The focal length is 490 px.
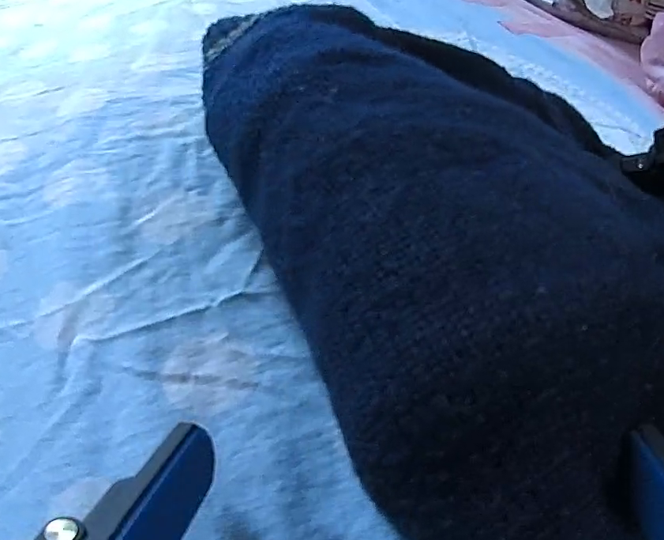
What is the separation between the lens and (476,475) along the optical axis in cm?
9.3

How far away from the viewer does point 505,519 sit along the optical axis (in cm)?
8.9

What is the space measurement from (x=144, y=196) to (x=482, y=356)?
0.160 metres

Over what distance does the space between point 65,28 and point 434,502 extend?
40.8cm

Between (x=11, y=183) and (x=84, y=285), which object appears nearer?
(x=84, y=285)

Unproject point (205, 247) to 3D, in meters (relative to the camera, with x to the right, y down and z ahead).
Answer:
(-0.050, -0.009, 0.187)

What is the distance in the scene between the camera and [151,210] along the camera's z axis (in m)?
0.194

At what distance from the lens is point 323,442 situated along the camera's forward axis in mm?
141

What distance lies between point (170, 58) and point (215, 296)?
0.198 m

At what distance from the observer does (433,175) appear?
124mm

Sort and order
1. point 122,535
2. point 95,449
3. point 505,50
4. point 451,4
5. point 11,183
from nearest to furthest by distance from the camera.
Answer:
1. point 122,535
2. point 95,449
3. point 11,183
4. point 505,50
5. point 451,4

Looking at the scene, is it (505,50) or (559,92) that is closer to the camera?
(559,92)

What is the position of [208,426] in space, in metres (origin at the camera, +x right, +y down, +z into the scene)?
(-0.039, 0.046, 0.138)

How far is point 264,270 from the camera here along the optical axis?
18.4 centimetres

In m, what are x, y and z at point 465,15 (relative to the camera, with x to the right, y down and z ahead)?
(0.160, -0.331, 0.546)

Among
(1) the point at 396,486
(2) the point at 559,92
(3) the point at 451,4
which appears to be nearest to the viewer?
(1) the point at 396,486

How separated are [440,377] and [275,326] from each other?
8.3 cm

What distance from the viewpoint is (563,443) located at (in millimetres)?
93

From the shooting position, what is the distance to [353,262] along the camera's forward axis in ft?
0.394

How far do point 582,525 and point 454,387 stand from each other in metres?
0.045

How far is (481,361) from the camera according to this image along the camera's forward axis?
0.318ft

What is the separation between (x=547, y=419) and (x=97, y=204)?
0.611 feet
